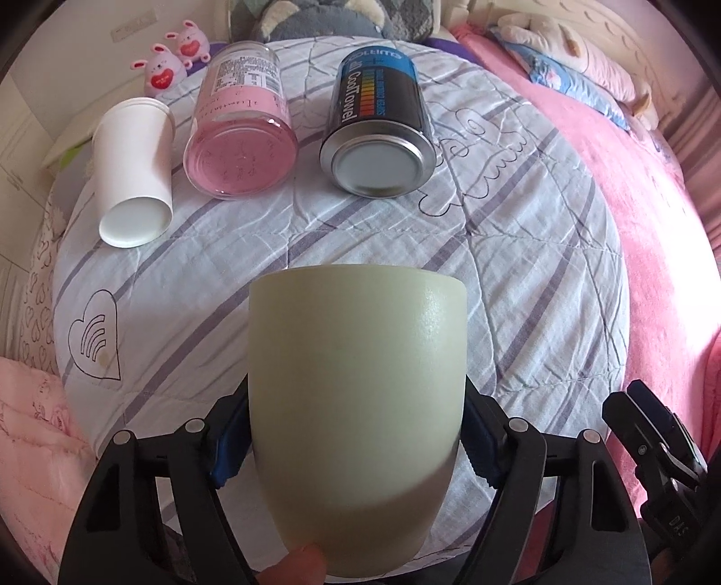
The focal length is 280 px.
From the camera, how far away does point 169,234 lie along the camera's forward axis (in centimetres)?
14.8

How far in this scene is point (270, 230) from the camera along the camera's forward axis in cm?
15.2

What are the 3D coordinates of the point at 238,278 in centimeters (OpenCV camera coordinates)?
(-6.3, -1.0, 14.1)

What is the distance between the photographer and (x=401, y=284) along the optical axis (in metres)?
0.070

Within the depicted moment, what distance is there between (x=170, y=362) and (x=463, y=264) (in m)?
0.173

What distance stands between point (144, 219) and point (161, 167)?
34 mm

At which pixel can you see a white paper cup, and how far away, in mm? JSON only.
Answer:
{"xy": [135, 180], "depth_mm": 109}

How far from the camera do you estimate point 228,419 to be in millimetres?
77

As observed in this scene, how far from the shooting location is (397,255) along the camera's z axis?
0.151 meters

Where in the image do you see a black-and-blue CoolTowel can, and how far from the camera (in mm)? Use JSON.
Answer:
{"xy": [381, 130], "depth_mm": 114}

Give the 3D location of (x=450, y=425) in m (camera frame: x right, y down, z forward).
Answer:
(0.030, 0.040, 0.076)

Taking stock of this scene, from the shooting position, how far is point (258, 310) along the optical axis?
0.079 metres

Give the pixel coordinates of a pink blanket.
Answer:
(631,202)

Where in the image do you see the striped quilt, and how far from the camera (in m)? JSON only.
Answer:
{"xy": [450, 241], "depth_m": 0.155}

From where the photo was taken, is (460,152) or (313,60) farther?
(313,60)

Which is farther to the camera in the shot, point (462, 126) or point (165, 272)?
point (462, 126)

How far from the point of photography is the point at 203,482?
0.166 ft

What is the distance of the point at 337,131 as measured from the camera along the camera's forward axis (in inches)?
4.70

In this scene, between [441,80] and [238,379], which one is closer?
[238,379]

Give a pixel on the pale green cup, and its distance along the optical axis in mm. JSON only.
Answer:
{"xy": [356, 405], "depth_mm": 66}

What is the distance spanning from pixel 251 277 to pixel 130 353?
0.295 feet

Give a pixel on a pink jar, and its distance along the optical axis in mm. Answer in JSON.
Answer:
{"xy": [243, 135], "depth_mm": 116}

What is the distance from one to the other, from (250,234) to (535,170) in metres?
0.228
